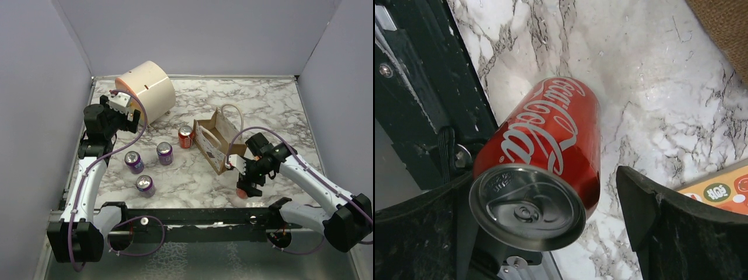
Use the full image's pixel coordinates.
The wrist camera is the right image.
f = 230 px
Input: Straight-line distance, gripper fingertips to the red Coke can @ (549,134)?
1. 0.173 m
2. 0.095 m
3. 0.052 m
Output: 3.
